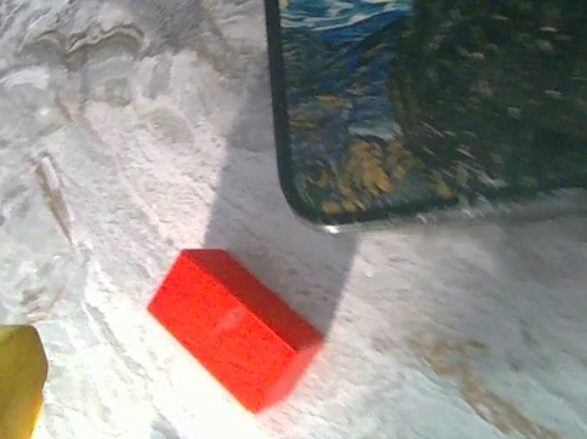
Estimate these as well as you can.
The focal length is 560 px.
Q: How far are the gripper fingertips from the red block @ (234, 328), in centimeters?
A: 11.7 cm
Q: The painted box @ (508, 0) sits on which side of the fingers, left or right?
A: right
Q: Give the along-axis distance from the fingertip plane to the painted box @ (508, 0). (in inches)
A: 2.5 in
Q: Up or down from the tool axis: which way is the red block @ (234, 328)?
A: down
